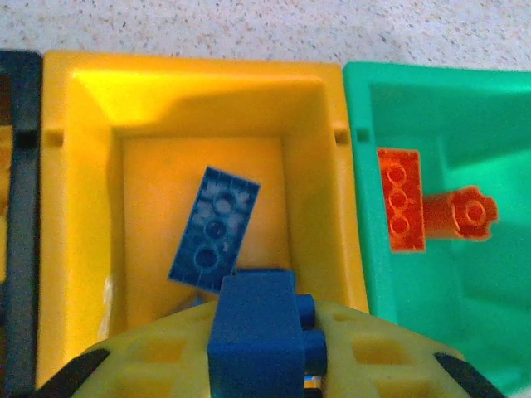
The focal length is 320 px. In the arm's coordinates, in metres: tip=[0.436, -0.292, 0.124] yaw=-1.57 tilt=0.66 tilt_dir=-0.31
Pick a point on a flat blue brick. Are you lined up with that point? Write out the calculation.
Flat blue brick: pixel (214, 225)
Where the gripper would land if it went straight down: (269, 317)
Gap right in the image ≈ -0.012 m
Gap up in the image ≈ 0.031 m
Image right, in the arm's axes = (cos(yaw), sin(yaw)) = (cos(-1.57), sin(-1.57)) = (0.001, -1.000)
Image up, in the arm's axes = (-sin(yaw), cos(yaw)) = (1.000, 0.001)
Move = gap right × image right + gap up × image up = -0.012 × (0.001, -1.000) + 0.031 × (1.000, 0.001) = (0.031, 0.012) m
Goal = tip + move = (0.436, -0.292) + (0.031, 0.012) = (0.467, -0.280) m
Distance to move = √(0.031² + 0.012²) = 0.033 m
Lined up (within 0.02 m)? 0.033 ≥ 0.02, so no
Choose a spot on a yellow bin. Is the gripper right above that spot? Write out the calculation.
Yellow bin: pixel (75, 207)
Where the gripper would land if it went straight down: (269, 317)
Gap right in the image ≈ -0.066 m
Gap up in the image ≈ 0.034 m
Image right, in the arm's axes = (cos(yaw), sin(yaw)) = (cos(-1.57), sin(-1.57)) = (0.001, -1.000)
Image up, in the arm's axes = (-sin(yaw), cos(yaw)) = (1.000, 0.001)
Move = gap right × image right + gap up × image up = -0.066 × (0.001, -1.000) + 0.034 × (1.000, 0.001) = (0.034, 0.066) m
Goal = tip + move = (0.436, -0.292) + (0.034, 0.066) = (0.470, -0.226) m
Distance to move = √(0.034² + 0.066²) = 0.074 m
Lined up (within 0.02 m)? 0.074 ≥ 0.02, so no
